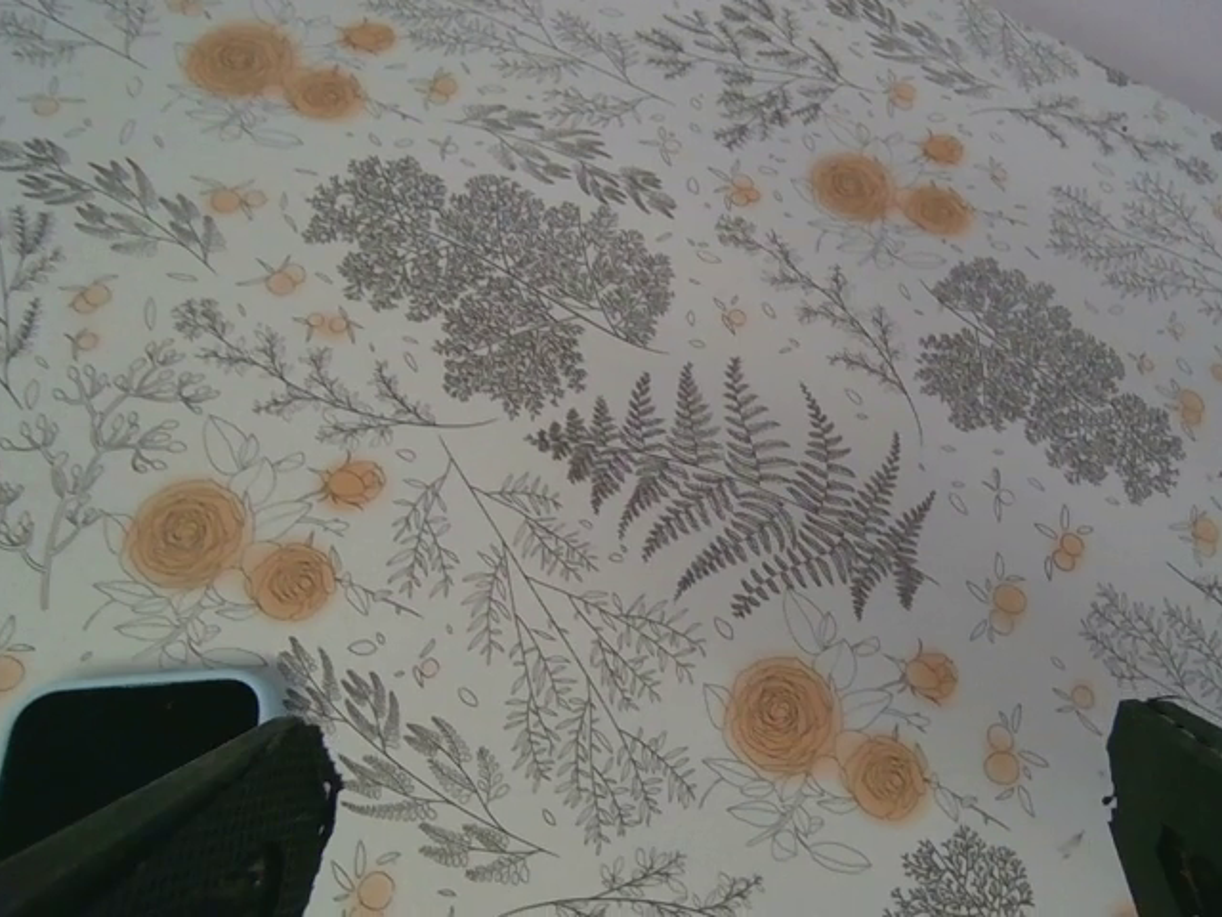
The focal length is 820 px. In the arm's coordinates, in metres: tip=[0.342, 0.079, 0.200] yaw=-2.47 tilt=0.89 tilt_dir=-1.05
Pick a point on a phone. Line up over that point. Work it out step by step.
Phone: pixel (107, 734)
Going straight down, the gripper lands at: (629, 812)
Gap right in the image ≈ -0.158 m
Gap up in the image ≈ 0.020 m
Image right, in the arm's axes = (cos(yaw), sin(yaw)) = (cos(-2.47), sin(-2.47)) = (-0.783, -0.622)
Image up, in the arm's axes = (-sin(yaw), cos(yaw)) = (0.622, -0.783)
Move = gap right × image right + gap up × image up = -0.158 × (-0.783, -0.622) + 0.020 × (0.622, -0.783) = (0.136, 0.083) m
Target = tip + move = (0.342, 0.079) + (0.136, 0.083) = (0.478, 0.162) m
Distance to move = √(0.136² + 0.083²) = 0.159 m
Lined up already (within 0.02 m)? 0.159 ≥ 0.02, so no
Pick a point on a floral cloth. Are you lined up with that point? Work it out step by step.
Floral cloth: pixel (715, 390)
Going straight down, the gripper lands at: (629, 812)
Gap right in the image ≈ 0.027 m
Gap up in the image ≈ 0.156 m
Image right, in the arm's axes = (cos(yaw), sin(yaw)) = (cos(-2.47), sin(-2.47)) = (-0.783, -0.622)
Image up, in the arm's axes = (-sin(yaw), cos(yaw)) = (0.622, -0.783)
Move = gap right × image right + gap up × image up = 0.027 × (-0.783, -0.622) + 0.156 × (0.622, -0.783) = (0.076, -0.139) m
Target = tip + move = (0.342, 0.079) + (0.076, -0.139) = (0.418, -0.060) m
Distance to move = √(0.076² + (-0.139)²) = 0.158 m
Lined up (within 0.02 m)? 0.158 ≥ 0.02, so no
